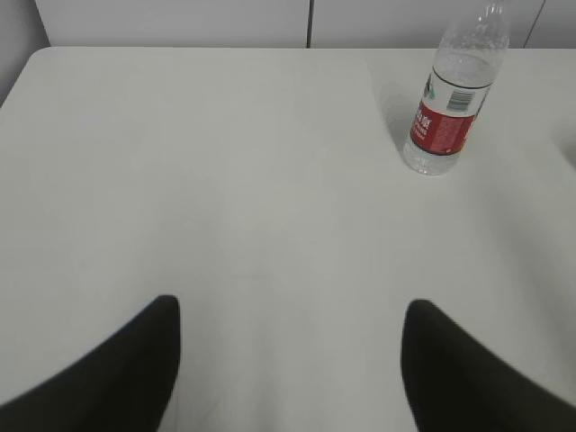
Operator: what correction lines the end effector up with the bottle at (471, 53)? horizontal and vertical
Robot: 16.5 centimetres to the right and 5.5 centimetres up
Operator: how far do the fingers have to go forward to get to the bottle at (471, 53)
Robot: 33.8 centimetres
